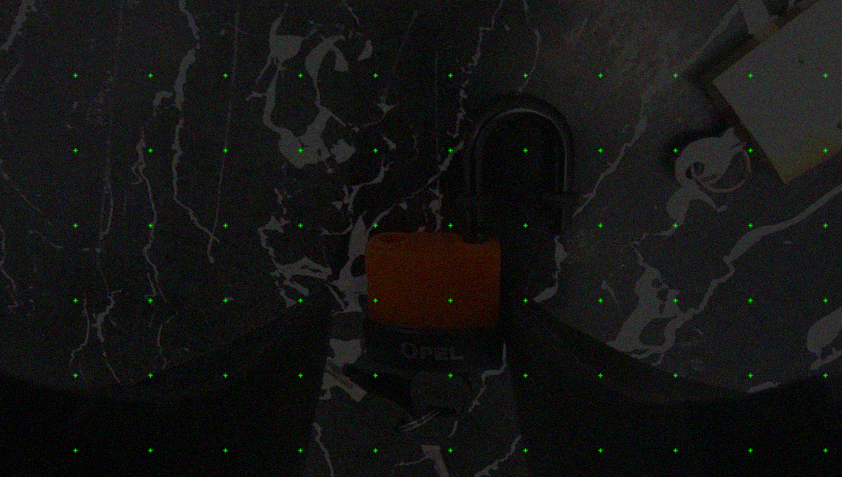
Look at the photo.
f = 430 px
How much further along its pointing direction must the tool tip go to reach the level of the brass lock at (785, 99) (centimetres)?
~1.0 cm.
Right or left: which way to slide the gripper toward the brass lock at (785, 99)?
Right.
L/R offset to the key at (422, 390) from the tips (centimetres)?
Right: 0.8 cm.
